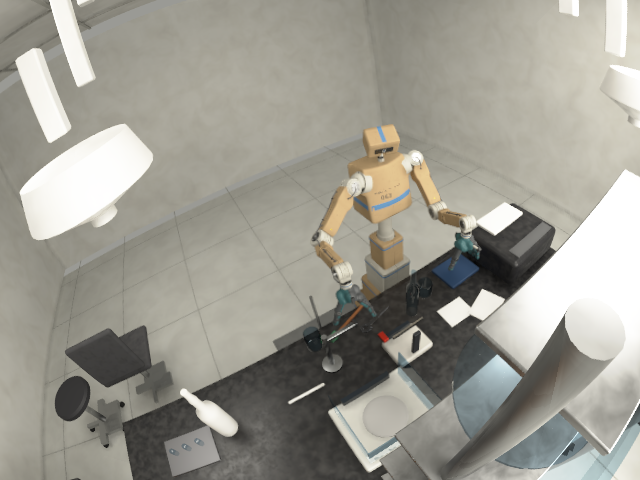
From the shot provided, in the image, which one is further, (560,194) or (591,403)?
(560,194)

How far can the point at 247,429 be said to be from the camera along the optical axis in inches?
54.37

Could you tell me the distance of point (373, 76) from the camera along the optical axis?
555.7 centimetres

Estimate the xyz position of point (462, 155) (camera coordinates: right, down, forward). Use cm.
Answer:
(229.2, -135.9, 465.8)

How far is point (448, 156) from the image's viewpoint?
15.821ft

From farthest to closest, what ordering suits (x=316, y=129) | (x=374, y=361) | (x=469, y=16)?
1. (x=316, y=129)
2. (x=469, y=16)
3. (x=374, y=361)

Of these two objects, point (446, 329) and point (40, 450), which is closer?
point (446, 329)

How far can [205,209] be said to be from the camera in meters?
4.893

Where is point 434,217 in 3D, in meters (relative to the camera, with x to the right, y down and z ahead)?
(0.693, -0.136, 1.842)

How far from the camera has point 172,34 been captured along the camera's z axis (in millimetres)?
3622

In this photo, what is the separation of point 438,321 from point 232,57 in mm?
4633

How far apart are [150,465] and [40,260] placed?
4403mm

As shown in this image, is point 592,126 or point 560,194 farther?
point 560,194

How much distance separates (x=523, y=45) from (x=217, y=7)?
13.838 ft

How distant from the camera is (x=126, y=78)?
11.898ft

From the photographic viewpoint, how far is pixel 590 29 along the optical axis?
6.202 feet

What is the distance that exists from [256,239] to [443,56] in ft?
12.450

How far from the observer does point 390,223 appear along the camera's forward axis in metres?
2.093

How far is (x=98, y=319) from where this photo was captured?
3355 mm

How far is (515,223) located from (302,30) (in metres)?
4.558

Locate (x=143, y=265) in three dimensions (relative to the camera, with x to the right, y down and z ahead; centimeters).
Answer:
(-251.4, 36.3, 405.6)

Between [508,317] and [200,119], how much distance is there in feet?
16.768

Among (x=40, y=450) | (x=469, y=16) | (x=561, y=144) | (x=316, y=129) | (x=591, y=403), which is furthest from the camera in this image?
(x=316, y=129)
